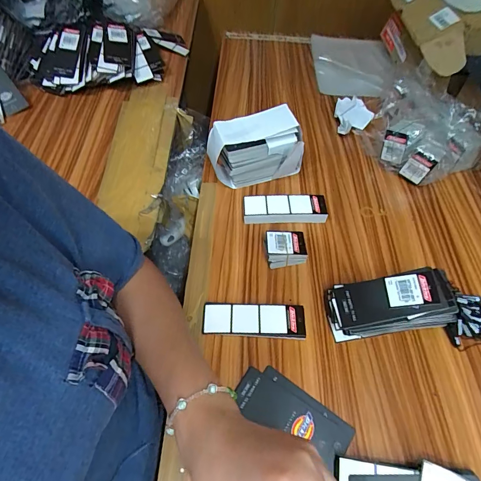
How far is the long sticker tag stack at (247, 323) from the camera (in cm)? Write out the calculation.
Endpoints: (202, 319), (305, 322)
Physical size ≈ 12.3 cm
Apparent size = √((305 − 202)² + (322 − 319)²) = 103 px
Focal length ≈ 330 px
Distance from the camera = focal length × physical size / apparent size = 330 × 12.3 / 103 = 39.4 cm
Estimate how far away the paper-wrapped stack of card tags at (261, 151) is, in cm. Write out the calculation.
Endpoints: (208, 158), (302, 134)
Physical size ≈ 14.6 cm
Apparent size = √((302 − 208)² + (158 − 134)²) = 97 px
Distance from the camera = focal length × physical size / apparent size = 330 × 14.6 / 97 = 49.7 cm
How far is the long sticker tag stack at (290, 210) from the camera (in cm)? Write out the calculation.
Endpoints: (243, 209), (326, 208)
Physical size ≈ 12.2 cm
Apparent size = √((326 − 243)² + (209 − 208)²) = 83 px
Distance from the camera = focal length × physical size / apparent size = 330 × 12.2 / 83 = 48.5 cm
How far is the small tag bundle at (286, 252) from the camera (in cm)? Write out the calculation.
Endpoints: (265, 250), (306, 250)
Physical size ≈ 5.6 cm
Apparent size = 306 − 265 = 41 px
Distance from the camera = focal length × physical size / apparent size = 330 × 5.6 / 41 = 45.1 cm
